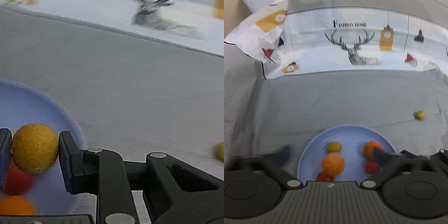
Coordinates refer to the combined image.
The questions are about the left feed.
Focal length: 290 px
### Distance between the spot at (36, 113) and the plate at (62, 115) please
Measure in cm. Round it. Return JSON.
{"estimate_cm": 3}

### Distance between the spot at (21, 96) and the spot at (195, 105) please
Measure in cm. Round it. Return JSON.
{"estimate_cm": 19}

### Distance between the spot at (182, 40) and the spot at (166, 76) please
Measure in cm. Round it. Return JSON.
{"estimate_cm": 10}

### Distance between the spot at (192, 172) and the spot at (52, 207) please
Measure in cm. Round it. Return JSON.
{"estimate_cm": 14}

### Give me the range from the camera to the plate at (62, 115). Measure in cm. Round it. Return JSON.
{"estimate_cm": 26}

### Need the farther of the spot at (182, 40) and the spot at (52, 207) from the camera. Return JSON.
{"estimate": "spot at (182, 40)"}

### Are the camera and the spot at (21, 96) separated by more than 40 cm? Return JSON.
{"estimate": false}

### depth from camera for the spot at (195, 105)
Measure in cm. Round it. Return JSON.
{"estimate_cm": 33}

